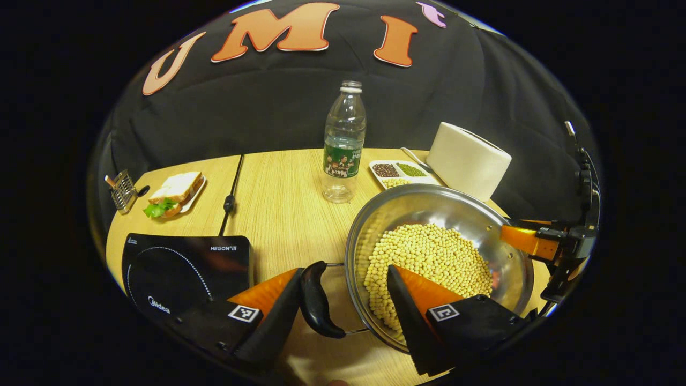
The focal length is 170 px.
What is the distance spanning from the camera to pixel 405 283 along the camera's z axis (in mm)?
109

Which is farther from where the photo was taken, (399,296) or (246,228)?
(246,228)

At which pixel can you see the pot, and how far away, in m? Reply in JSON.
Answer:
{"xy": [439, 258], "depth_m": 0.207}

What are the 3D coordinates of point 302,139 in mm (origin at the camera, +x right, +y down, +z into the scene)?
(-135, -210, 523)

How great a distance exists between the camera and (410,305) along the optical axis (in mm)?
79

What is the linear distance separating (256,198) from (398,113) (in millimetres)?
556

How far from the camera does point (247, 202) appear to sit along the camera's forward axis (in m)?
0.271

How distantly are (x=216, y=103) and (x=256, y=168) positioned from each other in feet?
0.991

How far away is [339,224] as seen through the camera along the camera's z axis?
25.6cm

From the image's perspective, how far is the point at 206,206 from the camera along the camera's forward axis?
0.243 metres

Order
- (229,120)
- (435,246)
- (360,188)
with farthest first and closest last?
(229,120), (360,188), (435,246)

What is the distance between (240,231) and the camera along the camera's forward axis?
0.717ft

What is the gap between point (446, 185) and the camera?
0.378 meters

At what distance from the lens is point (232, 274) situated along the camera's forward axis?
0.436ft

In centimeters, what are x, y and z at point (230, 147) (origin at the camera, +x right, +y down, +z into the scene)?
(-37.3, -18.2, 45.8)

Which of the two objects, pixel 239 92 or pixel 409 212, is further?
pixel 239 92

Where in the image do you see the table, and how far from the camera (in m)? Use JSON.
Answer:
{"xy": [278, 203], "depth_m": 0.280}

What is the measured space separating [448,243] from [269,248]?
0.267m

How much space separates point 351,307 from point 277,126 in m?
0.544
